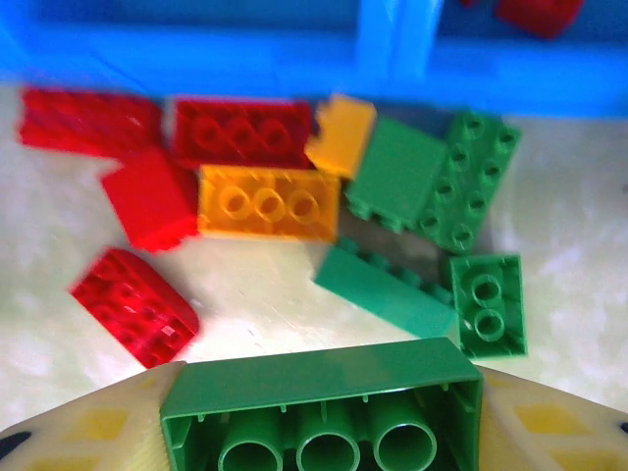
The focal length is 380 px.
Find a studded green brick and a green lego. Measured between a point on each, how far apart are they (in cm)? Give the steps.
Studded green brick: at (487, 287), depth ~ 17.8 cm
Green lego: at (387, 406), depth ~ 7.8 cm
Difference across the image ~ 6.6 cm
Depth difference = 17.8 - 7.8 = 10.0 cm
Total distance = sqrt(difference across the image**2 + depth difference**2) = sqrt(6.6**2 + 10.0**2) = 12.0 cm
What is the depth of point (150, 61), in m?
0.149
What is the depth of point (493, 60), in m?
0.138
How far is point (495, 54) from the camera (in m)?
0.138
